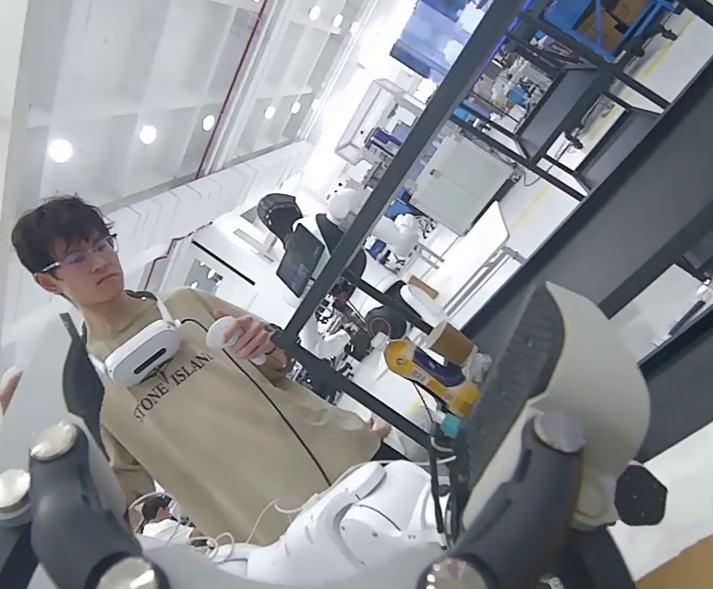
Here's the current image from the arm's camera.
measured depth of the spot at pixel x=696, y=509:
47 cm
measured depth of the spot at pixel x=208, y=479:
81 cm
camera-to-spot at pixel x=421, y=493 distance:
44 cm
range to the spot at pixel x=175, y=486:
82 cm
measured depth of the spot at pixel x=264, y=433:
85 cm
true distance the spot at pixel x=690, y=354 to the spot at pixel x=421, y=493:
79 cm
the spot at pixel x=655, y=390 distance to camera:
96 cm
